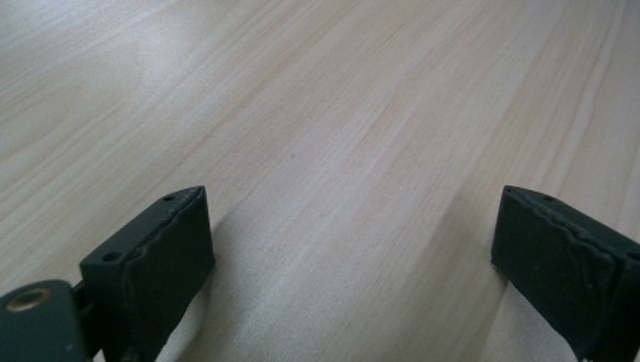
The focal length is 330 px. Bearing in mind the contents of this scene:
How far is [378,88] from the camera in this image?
136 millimetres

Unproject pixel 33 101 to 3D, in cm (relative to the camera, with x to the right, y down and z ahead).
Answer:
(-11.7, -3.3, 13.3)

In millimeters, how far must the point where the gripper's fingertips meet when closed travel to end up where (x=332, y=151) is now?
21

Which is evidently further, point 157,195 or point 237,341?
point 157,195

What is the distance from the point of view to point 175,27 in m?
0.154

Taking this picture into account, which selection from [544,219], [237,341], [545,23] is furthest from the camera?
[545,23]

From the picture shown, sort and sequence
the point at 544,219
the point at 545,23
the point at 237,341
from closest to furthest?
the point at 544,219, the point at 237,341, the point at 545,23

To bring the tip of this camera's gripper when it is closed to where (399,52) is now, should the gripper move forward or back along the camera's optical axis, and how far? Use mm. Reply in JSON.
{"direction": "forward", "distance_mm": 32}

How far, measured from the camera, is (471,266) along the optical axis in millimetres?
102

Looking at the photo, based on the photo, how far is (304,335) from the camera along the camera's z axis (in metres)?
0.092

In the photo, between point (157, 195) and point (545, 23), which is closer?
point (157, 195)

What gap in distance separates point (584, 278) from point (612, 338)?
1.0 centimetres

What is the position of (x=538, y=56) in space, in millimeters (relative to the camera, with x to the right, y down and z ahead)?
(97, -55, 144)

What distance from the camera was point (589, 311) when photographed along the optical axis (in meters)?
0.060

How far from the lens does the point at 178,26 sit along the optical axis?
6.09 inches

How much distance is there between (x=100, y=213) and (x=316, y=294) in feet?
0.254

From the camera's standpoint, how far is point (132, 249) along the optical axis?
0.060 meters

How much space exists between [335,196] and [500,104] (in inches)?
3.11

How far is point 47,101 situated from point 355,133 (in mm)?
126

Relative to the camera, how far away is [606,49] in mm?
146

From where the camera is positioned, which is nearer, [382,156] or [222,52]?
[382,156]

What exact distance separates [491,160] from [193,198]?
10.2cm

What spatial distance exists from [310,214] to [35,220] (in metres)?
0.091

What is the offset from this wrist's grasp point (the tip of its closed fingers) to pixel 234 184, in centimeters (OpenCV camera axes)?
(-4.0, -0.6, 0.2)

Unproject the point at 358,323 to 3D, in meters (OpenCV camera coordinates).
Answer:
(0.011, 0.041, 0.094)

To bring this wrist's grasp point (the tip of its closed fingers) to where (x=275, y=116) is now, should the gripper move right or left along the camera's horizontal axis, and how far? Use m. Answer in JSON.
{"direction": "left", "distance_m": 0.027}

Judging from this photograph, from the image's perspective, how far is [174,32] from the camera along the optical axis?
152mm
